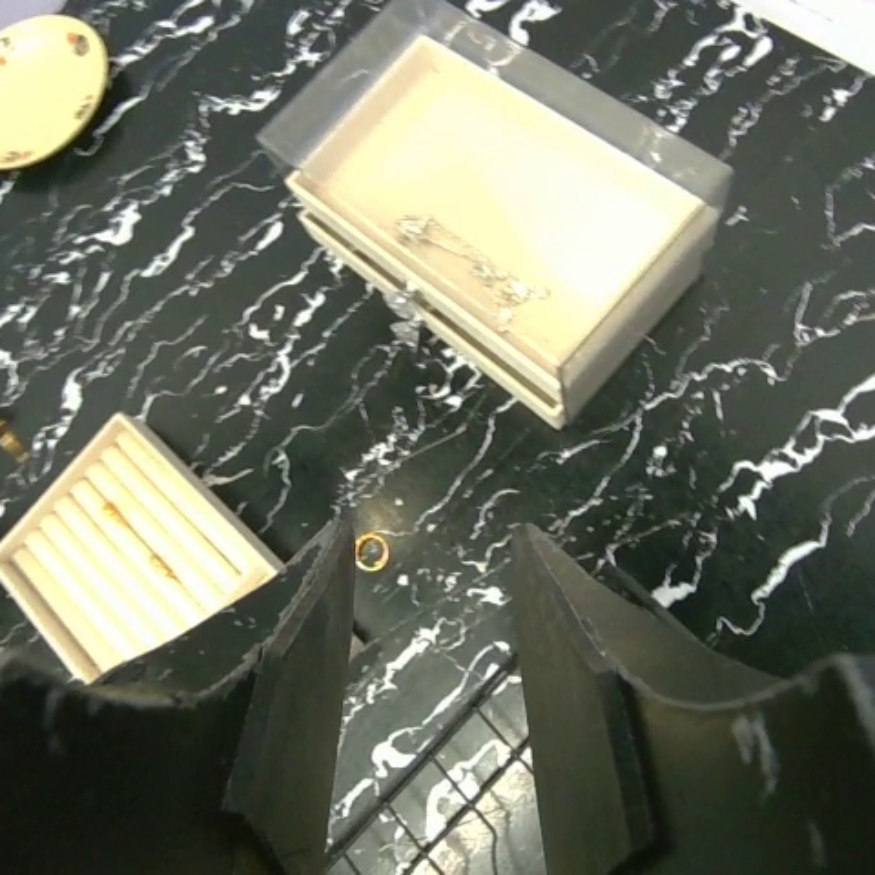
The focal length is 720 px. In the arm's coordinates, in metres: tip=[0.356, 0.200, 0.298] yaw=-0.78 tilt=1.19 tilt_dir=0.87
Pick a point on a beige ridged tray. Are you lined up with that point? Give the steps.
Beige ridged tray: at (126, 555)
Going straight down, the gripper lands at: (535, 625)
Gap right in the image ≈ -0.263 m
Gap up in the image ≈ 0.049 m
Image right, in the arm's axes = (cos(yaw), sin(yaw)) = (cos(-0.78), sin(-0.78)) = (0.711, -0.703)
Image up, in the arm's axes = (-sin(yaw), cos(yaw)) = (0.703, 0.711)
Move = gap right × image right + gap up × image up = -0.263 × (0.711, -0.703) + 0.049 × (0.703, 0.711) = (-0.153, 0.220) m
Goal = tip + move = (0.356, 0.200) + (-0.153, 0.220) = (0.203, 0.420) m
Length of the move = √((-0.153)² + 0.220²) = 0.268 m
Lined up (within 0.02 m)? 0.268 ≥ 0.02, so no
